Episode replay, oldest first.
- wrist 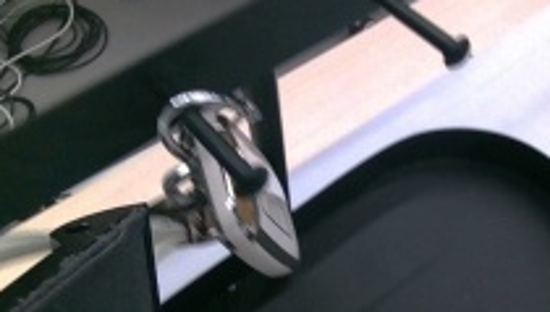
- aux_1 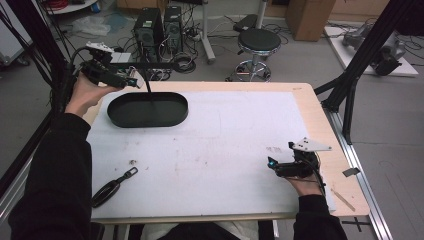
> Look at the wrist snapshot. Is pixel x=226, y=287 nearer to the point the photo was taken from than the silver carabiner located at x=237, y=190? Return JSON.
{"value": false}
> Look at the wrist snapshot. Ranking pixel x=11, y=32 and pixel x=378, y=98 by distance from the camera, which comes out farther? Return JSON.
{"value": "pixel x=11, y=32"}
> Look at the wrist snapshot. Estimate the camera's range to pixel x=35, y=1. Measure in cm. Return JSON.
{"value_cm": 150.1}
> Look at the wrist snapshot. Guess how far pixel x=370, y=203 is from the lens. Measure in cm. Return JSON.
{"value_cm": 32.8}
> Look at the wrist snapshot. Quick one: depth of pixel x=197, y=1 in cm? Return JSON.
{"value_cm": 145.9}
